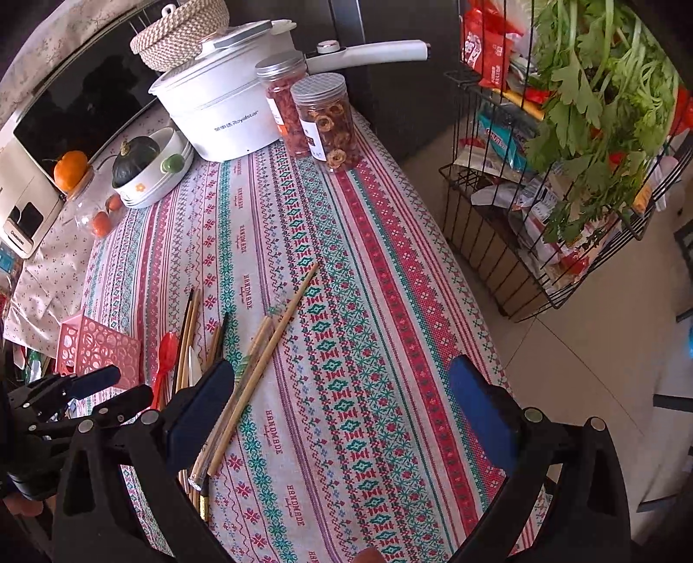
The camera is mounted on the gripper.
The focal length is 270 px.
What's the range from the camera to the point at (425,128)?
It's about 65 cm away.
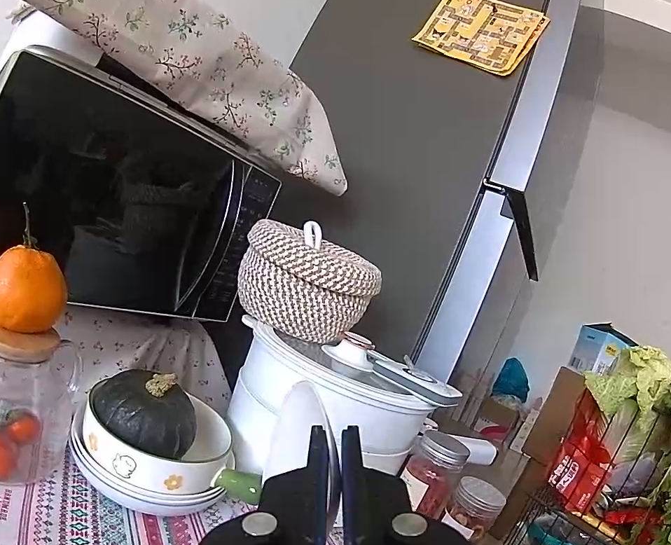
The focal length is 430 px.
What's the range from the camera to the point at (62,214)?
It's about 40 cm away.
